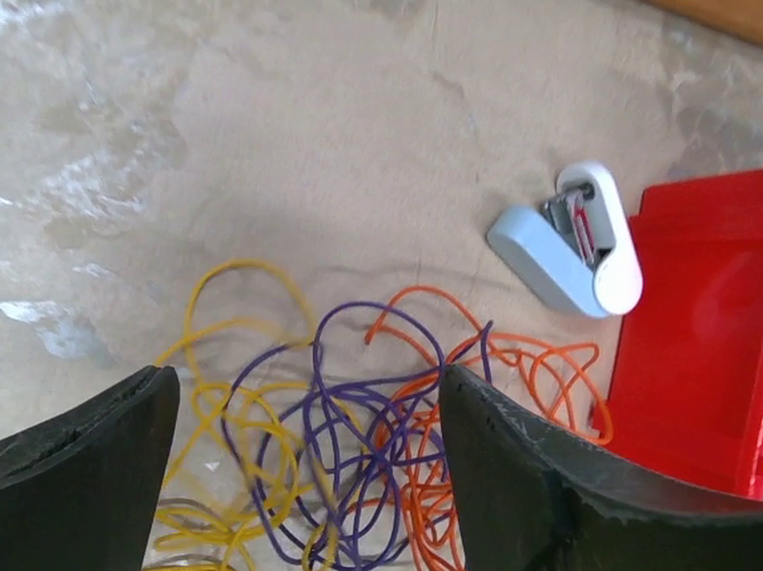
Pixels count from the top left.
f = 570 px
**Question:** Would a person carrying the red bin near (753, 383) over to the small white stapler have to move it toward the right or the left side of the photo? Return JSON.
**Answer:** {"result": "left"}

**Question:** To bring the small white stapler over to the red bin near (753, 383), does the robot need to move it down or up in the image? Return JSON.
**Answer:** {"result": "down"}

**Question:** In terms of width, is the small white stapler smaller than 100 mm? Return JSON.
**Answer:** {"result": true}

